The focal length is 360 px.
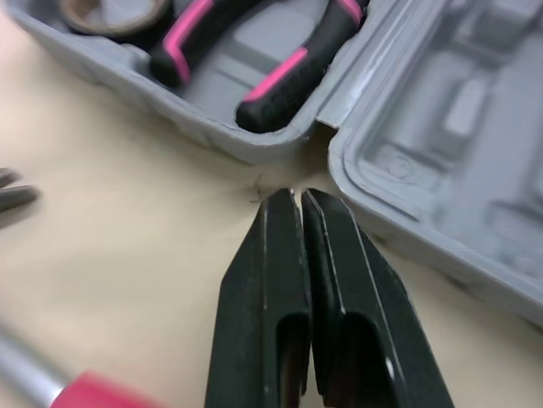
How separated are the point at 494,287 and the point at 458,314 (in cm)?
1.3

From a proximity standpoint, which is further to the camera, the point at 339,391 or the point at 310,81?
the point at 310,81

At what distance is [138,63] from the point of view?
0.13m

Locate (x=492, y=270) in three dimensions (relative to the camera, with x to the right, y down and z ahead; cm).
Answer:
(5.6, 1.7, 8.9)

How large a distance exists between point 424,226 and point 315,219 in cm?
3.4

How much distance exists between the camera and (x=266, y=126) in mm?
113

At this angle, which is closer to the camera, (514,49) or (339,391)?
(339,391)

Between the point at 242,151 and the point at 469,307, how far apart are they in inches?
3.20

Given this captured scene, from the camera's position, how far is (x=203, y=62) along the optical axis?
133 millimetres

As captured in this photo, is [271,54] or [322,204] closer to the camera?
[322,204]

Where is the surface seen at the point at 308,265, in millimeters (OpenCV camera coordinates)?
(6, 11, 64)

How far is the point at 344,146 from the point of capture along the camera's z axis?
0.10 metres

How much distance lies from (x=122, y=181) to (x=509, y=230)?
0.399 feet

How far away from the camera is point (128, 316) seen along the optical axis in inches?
4.07

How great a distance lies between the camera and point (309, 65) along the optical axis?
11.8 centimetres

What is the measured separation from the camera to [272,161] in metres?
0.12

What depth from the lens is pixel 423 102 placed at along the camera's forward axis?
118 mm

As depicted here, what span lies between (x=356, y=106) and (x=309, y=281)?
0.07 meters

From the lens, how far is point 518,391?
89 millimetres

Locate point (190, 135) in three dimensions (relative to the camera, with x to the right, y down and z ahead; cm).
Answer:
(-2.8, -2.4, 12.3)

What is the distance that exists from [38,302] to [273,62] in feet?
0.36

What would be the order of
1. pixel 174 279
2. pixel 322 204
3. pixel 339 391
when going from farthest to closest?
pixel 174 279
pixel 322 204
pixel 339 391

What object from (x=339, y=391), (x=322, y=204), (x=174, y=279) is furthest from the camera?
(x=174, y=279)
